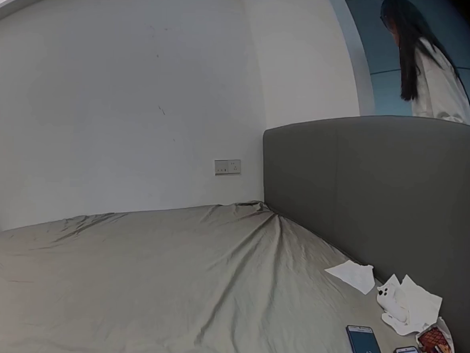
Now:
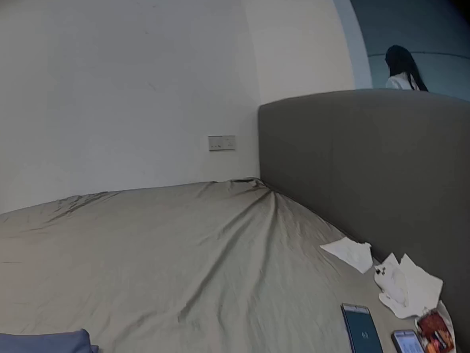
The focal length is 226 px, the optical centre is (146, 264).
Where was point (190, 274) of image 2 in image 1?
[202, 299]
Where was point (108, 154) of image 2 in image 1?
[116, 176]
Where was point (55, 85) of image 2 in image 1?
[65, 104]
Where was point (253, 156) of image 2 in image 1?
[258, 180]
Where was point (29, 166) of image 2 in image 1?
[37, 184]
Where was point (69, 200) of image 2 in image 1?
[76, 220]
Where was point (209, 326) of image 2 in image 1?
[223, 349]
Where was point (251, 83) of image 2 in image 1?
[256, 107]
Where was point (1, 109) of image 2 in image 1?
[11, 125]
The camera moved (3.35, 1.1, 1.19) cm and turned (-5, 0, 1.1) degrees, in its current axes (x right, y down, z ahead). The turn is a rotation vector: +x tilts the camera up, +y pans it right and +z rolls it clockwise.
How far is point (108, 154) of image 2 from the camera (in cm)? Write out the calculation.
Same point in image 1: (116, 176)
Lens distortion: too large to triangulate
Depth by eye ≈ 132.5 cm
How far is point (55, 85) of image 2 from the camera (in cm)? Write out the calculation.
Same point in image 1: (65, 104)
Lens distortion: too large to triangulate
Depth by eye ≈ 107.4 cm
